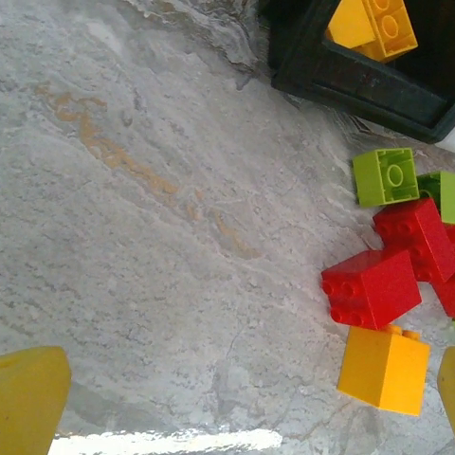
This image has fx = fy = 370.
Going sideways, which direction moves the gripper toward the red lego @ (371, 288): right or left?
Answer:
Right
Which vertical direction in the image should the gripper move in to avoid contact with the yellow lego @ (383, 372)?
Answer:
Up
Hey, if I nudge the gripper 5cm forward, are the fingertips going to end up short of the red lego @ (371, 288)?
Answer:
Yes
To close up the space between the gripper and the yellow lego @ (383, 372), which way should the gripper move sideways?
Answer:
Right
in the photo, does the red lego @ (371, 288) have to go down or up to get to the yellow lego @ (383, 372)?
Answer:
Down
